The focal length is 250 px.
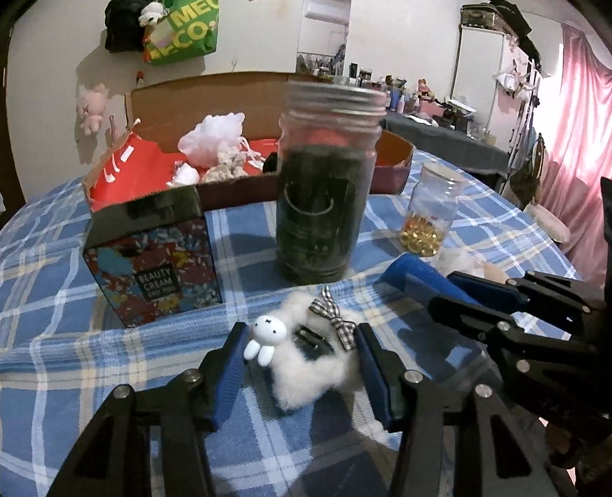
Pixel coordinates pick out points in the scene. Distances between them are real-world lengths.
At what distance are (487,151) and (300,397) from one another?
1.577 metres

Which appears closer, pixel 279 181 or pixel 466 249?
pixel 279 181

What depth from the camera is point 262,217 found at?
8.61 inches

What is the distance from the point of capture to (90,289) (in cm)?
13.8

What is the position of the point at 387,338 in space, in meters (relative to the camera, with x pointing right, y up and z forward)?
(0.051, -0.055, 0.140)

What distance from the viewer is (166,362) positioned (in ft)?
0.366

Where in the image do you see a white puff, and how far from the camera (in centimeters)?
[212, 138], 28.1 centimeters

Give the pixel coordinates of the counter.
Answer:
(37, 341)

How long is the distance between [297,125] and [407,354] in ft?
0.464

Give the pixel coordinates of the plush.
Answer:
[305,374]

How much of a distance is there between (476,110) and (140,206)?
2.092 m

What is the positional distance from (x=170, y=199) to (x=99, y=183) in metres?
0.139

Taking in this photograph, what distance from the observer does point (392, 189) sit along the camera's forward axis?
11.72 inches

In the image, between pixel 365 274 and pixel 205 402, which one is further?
pixel 365 274

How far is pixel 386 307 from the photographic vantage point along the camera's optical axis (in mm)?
161

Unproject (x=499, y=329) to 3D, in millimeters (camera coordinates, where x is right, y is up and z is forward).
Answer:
(96, -37, 90)

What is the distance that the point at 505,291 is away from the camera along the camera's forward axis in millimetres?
115

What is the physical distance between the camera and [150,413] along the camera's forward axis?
55mm

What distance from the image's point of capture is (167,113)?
0.335 meters

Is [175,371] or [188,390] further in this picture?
[175,371]

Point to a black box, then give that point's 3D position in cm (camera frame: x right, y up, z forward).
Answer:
(155, 260), at (-7.5, -0.5, 10.9)
